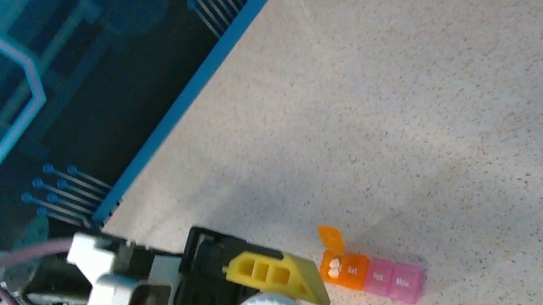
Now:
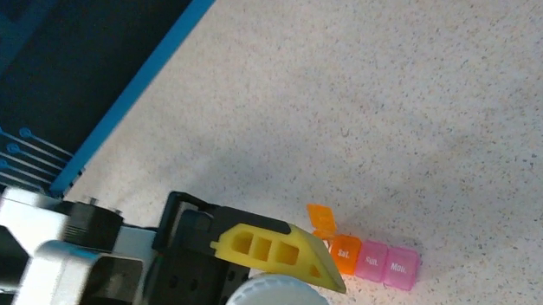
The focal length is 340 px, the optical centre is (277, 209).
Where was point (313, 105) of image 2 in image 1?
[323, 135]
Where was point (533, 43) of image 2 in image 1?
[522, 71]
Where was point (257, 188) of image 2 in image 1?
[275, 212]
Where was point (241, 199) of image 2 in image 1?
[260, 223]
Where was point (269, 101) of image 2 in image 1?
[284, 133]
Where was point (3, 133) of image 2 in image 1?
[55, 171]
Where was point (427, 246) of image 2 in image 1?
[431, 262]
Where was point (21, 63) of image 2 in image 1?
[70, 111]
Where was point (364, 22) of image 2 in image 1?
[368, 58]
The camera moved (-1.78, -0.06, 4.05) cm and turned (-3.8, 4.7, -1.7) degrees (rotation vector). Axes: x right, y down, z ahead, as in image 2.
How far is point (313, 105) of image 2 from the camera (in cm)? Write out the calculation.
In image 1: (323, 135)
Lens distortion: small
Corrected for the turn = (323, 135) rotated by (3.8, -4.7, 1.7) degrees = (298, 113)
Disparity in x = 298 - 313 = -15 px
Pixels from centre = 298 - 277 = 21 px
Depth = (focal length · move right - pixels from centre · move ahead) / disparity = (340 · (-1.78) - 21 · 4.05) / (-15) = (-605.2 - 85.05) / (-15) = -690.25 / (-15) = 46.0 cm
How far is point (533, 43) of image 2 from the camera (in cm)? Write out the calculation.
In image 1: (522, 71)
Lens distortion: small
Corrected for the turn = (522, 71) rotated by (3.8, -4.7, 1.7) degrees = (492, 59)
Disparity in x = 492 - 533 = -41 px
Pixels from centre = 492 - 277 = 215 px
Depth = (focal length · move right - pixels from centre · move ahead) / disparity = (340 · (-1.78) - 215 · 4.05) / (-41) = (-605.2 - 870.75) / (-41) = -1475.95 / (-41) = 36.0 cm
